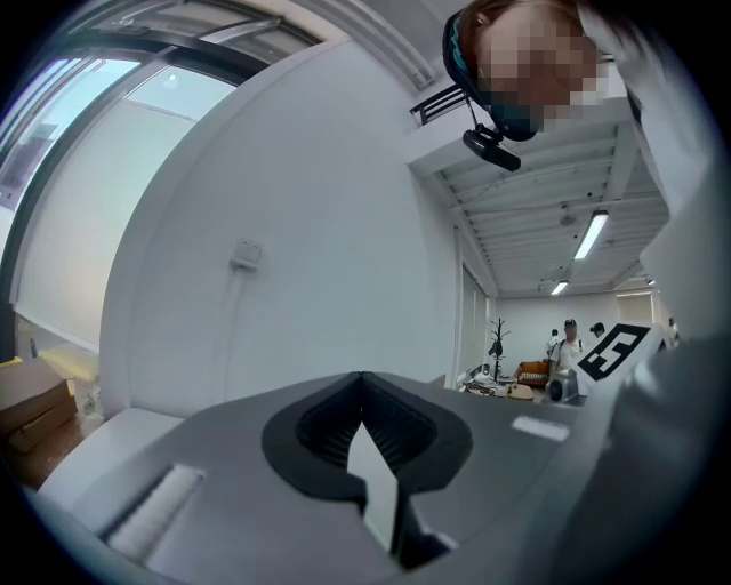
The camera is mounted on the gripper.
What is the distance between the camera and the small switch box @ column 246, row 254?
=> 44.8cm
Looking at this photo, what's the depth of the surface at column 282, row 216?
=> 55.4cm
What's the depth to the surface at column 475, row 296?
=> 330.7cm
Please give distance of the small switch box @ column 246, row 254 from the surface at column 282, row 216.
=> 19.7cm
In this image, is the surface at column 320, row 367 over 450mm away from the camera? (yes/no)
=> yes
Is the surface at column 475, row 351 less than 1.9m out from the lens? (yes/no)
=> no
